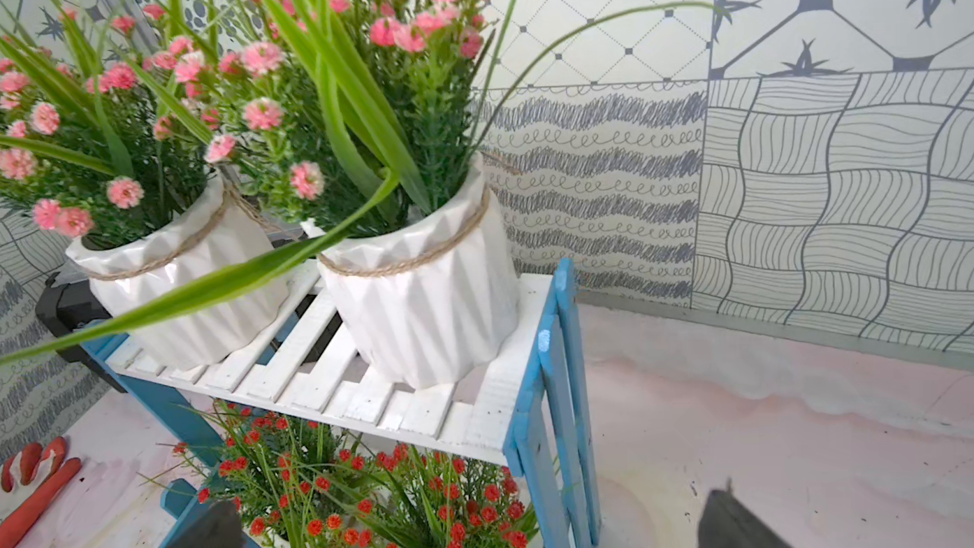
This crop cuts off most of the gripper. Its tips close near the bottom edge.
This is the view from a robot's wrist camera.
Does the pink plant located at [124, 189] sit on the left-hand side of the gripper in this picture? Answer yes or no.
yes
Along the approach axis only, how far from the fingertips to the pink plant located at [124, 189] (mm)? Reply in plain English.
The along-axis distance from the fingertips to the pink plant located at [124, 189] works out to 103 mm.
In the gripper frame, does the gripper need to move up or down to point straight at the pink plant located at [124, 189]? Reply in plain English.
In the gripper frame, pointing straight at the pink plant located at [124, 189] requires the gripper to move up.
